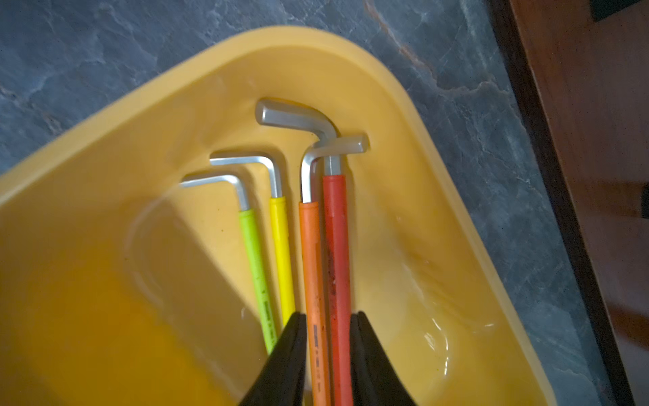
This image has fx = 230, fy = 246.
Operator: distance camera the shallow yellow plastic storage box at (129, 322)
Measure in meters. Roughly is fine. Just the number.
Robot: 0.11
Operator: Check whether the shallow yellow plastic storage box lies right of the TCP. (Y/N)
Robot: N.
